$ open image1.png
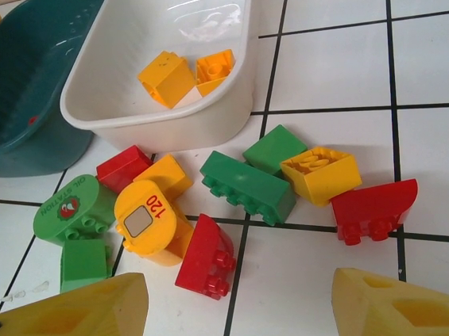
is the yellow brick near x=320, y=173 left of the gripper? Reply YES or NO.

NO

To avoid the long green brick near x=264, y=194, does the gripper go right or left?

Left

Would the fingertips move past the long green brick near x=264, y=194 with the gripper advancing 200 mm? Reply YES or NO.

YES

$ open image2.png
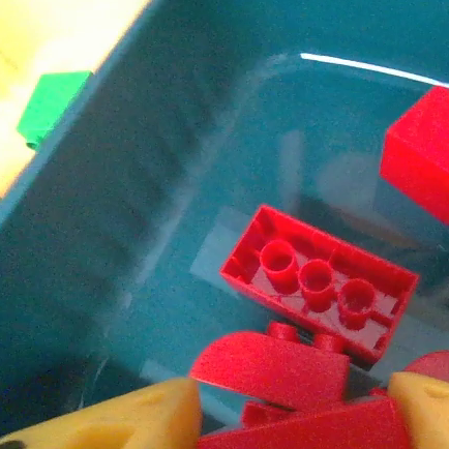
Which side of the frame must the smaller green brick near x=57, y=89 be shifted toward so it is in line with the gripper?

Right

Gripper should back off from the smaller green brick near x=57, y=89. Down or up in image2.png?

Down

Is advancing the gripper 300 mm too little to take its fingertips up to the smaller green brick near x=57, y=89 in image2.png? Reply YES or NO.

NO

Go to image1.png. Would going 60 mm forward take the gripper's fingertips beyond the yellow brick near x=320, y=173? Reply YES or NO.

NO

